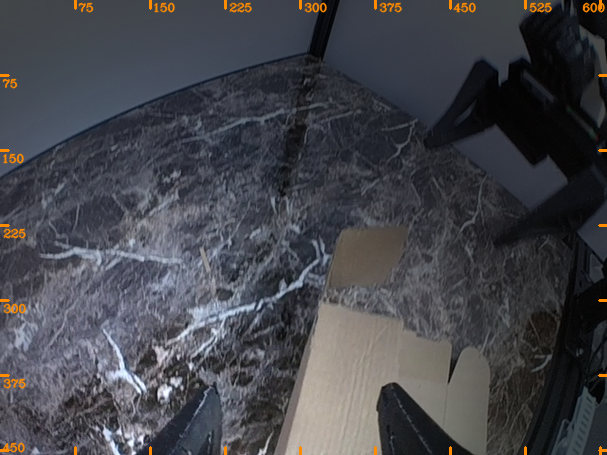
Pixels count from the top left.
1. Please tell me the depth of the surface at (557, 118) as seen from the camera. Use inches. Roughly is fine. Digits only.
6
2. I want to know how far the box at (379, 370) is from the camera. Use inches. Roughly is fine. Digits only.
7
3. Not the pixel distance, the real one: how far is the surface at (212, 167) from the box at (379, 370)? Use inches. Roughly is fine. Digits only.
13
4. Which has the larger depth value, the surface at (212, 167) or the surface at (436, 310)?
surface at (212, 167)
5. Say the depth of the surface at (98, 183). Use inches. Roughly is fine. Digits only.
14
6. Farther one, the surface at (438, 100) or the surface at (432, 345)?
surface at (438, 100)
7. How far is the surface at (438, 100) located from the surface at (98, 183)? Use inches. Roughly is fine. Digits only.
25
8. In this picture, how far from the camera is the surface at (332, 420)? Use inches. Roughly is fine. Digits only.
6
